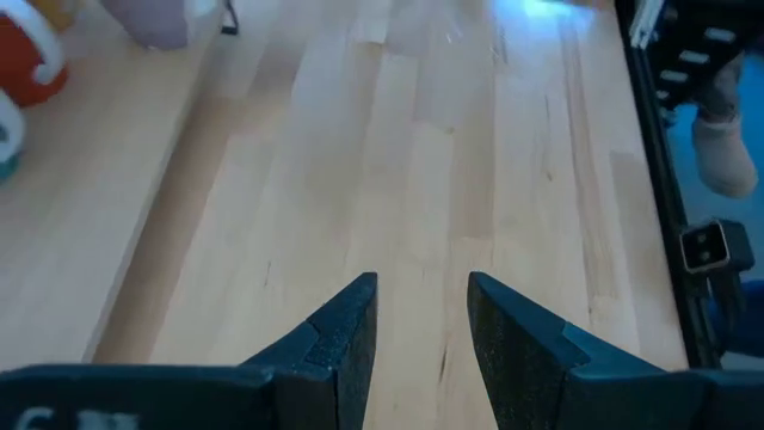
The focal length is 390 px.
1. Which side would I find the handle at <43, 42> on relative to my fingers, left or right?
left
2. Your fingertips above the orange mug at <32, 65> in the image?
no
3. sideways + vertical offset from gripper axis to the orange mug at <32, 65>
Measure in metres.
left 0.308 metres / up 0.067 metres
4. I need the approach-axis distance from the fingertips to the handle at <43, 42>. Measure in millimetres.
249 millimetres
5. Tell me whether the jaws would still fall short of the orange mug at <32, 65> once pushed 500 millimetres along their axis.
no
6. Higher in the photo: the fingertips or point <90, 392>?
the fingertips
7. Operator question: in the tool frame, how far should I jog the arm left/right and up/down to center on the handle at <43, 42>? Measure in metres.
left 0.293 metres / up 0.084 metres
